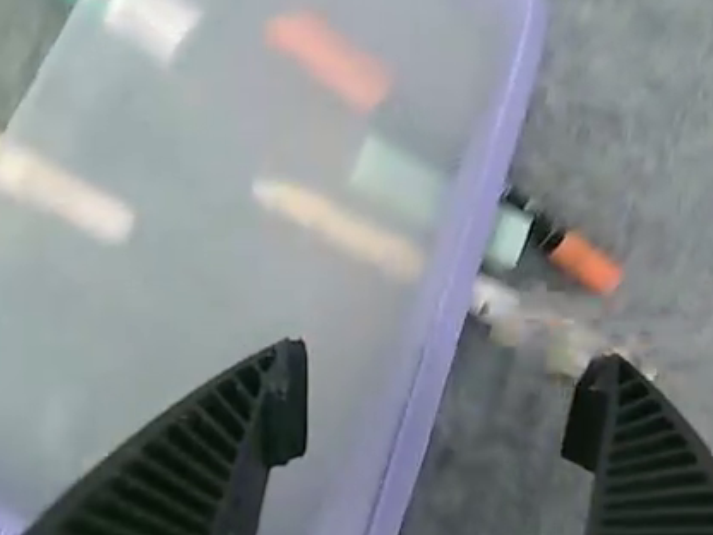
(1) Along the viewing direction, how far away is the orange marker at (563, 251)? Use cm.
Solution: It's roughly 25.7cm from the lens.
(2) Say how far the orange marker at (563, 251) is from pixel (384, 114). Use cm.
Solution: Just about 7.5cm.
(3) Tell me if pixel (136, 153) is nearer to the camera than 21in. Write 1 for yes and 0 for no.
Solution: 1
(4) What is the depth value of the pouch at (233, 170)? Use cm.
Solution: Approximately 23.2cm.
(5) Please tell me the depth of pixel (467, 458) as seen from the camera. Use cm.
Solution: Close to 23.8cm.
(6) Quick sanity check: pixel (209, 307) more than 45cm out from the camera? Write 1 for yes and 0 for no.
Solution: 0
